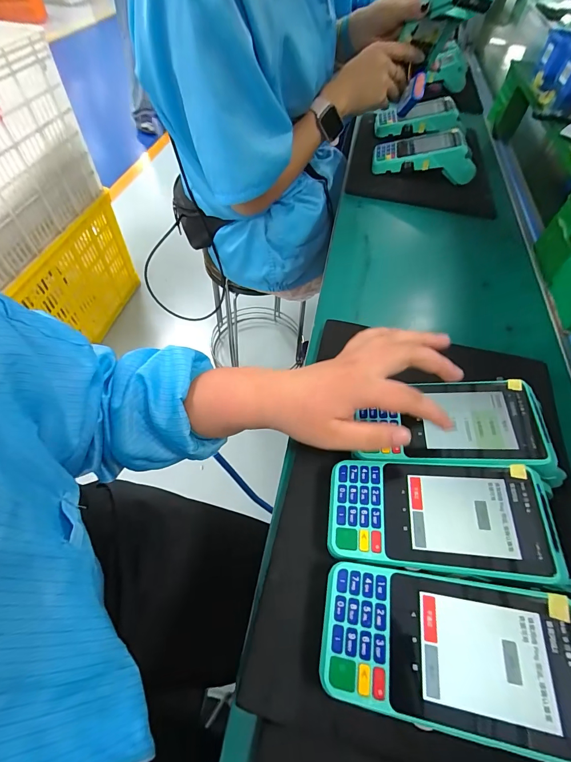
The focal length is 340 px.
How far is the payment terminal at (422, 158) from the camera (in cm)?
59.7
